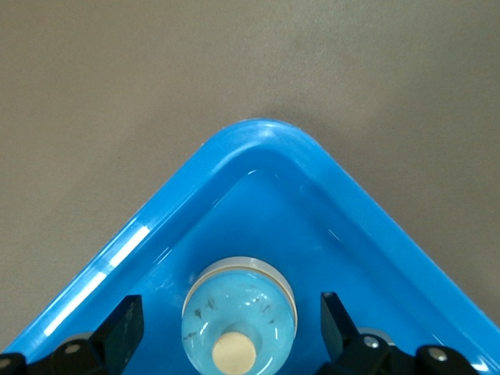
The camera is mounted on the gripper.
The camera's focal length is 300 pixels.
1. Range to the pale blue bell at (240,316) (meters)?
0.142
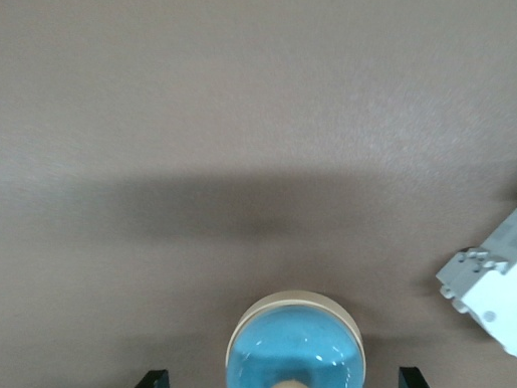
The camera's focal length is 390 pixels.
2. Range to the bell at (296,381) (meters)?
0.145
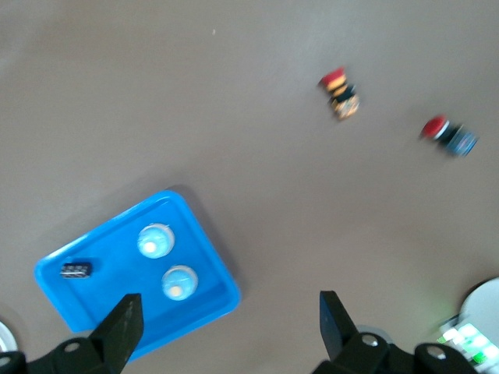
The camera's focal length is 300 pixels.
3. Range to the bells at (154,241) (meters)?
0.541
